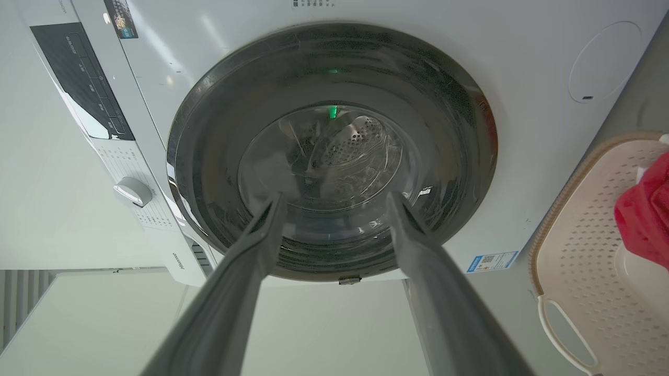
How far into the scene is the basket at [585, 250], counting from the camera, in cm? Close to 41.8 centimeters.
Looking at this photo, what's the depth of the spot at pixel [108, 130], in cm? The camera is 37.5 centimeters from the spot at pixel [108, 130].
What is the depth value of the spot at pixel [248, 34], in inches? Roughly 11.6 inches.
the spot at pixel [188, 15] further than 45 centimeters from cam No
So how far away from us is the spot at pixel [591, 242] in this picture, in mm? 409 millimeters from the camera.
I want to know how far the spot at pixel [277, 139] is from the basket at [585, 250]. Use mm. My estimate is 554 millimeters.
